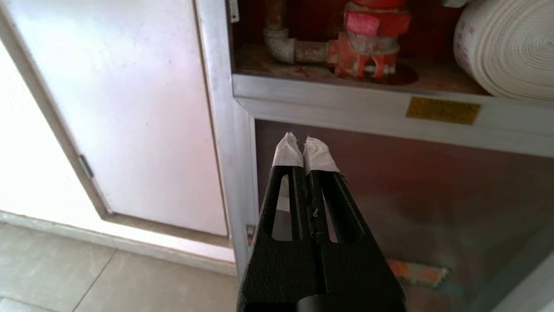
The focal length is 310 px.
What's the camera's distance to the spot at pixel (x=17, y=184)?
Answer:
1190 mm
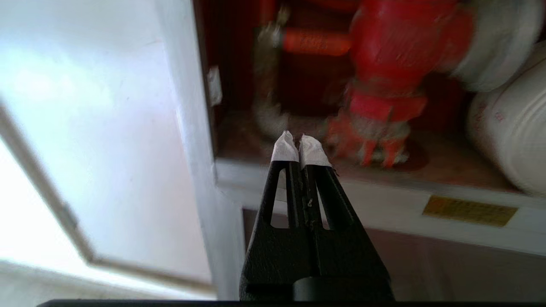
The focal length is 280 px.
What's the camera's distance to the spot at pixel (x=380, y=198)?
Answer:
327 mm
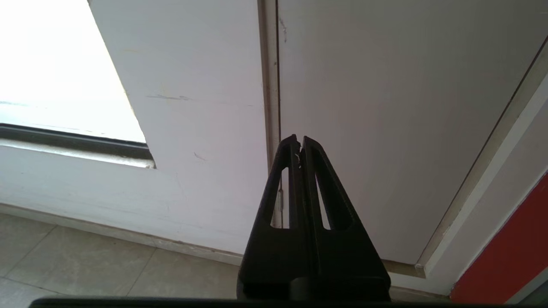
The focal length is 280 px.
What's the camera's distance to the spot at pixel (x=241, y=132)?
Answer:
753 mm
